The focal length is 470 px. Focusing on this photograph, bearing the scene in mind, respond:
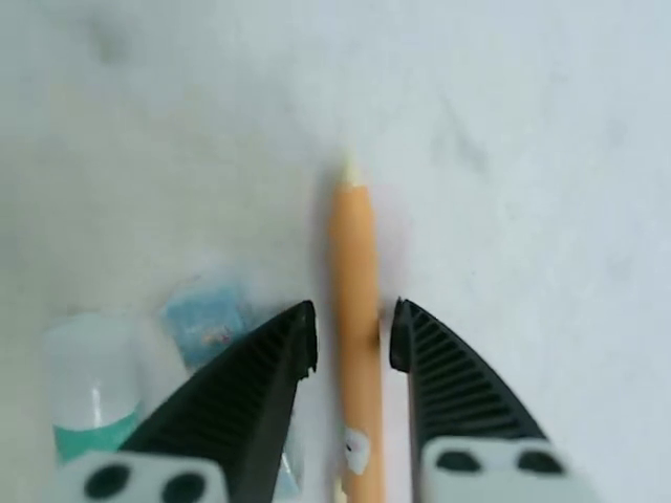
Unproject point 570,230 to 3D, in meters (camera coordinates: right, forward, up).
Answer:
(0.065, 0.136, 0.006)

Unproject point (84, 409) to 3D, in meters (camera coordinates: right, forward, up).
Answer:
(-0.073, 0.133, -0.044)

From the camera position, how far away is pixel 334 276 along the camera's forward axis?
13.4cm

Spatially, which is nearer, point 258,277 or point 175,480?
point 175,480

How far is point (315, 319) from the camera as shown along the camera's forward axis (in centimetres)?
13.5

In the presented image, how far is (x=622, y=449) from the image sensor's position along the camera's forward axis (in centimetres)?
15.6

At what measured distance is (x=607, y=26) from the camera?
0.121 metres

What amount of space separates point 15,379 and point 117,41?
98mm

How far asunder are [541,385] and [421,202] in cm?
7.0

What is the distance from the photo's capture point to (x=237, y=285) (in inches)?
5.29

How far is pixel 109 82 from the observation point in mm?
121

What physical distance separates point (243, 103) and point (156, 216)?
0.039 meters

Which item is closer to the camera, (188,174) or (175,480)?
(175,480)

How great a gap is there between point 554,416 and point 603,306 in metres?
0.039

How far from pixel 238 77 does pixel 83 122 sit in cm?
4.2

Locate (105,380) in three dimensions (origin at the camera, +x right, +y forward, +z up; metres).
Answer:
(-0.067, 0.132, -0.036)

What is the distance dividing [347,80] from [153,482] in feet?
0.327

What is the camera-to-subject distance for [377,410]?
14.3 centimetres

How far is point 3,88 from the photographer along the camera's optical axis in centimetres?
11.7

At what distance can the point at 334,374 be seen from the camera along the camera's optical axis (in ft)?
0.485

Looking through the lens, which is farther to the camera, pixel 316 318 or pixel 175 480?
pixel 316 318
